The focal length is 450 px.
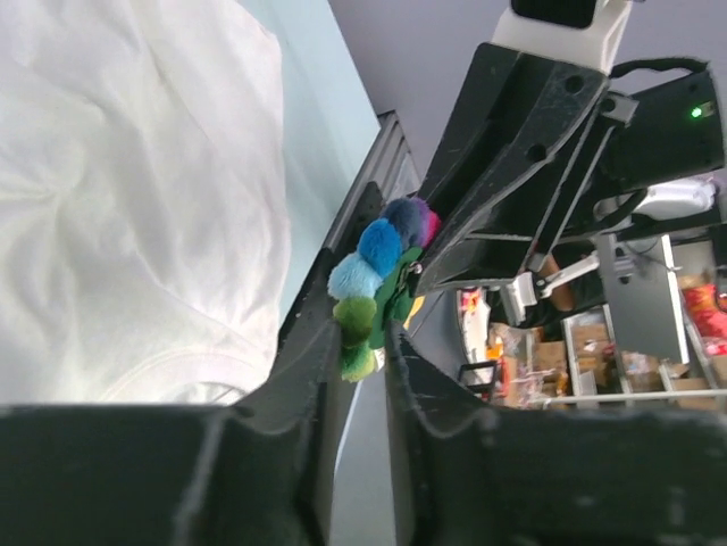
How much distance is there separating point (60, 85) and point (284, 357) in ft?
0.79

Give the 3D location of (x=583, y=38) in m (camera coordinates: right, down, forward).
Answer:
(0.097, -0.107, 0.198)

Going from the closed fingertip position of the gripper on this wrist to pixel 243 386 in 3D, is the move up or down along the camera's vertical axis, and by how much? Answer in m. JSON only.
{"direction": "down", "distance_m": 0.060}

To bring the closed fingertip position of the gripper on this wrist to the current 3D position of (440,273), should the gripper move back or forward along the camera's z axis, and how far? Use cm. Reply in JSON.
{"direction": "forward", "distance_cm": 4.0}

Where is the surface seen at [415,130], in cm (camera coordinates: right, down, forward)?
(8.3, -25.4, 77.0)

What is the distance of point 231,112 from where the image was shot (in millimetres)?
360

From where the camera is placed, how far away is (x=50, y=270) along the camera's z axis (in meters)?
0.21

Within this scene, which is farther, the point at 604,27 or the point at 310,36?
the point at 310,36

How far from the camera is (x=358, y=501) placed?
1.454 feet

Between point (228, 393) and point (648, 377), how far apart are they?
4547 millimetres

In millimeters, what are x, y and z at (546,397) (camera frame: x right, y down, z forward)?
(1694, 1141, 4166)

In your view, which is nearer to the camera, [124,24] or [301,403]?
[301,403]

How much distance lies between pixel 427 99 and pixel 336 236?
36.7cm

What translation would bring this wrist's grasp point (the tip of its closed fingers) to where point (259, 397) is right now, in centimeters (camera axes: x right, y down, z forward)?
(-1.9, 0.5, -6.5)

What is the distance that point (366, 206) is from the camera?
0.57m

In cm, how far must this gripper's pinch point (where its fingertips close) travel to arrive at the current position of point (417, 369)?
5.1

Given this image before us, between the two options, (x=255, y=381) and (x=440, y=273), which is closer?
(x=440, y=273)

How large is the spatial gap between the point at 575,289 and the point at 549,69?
56.82 inches

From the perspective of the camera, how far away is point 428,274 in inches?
7.01

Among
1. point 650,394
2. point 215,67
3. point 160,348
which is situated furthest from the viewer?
point 650,394

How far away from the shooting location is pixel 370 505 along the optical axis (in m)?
0.46

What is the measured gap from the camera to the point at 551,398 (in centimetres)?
413.8

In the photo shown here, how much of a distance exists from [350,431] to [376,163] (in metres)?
0.37

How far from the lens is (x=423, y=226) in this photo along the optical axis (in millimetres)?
168

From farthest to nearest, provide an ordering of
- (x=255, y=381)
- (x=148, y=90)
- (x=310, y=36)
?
(x=310, y=36) → (x=255, y=381) → (x=148, y=90)

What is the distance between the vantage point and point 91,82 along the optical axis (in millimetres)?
248

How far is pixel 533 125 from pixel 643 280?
38.96 inches
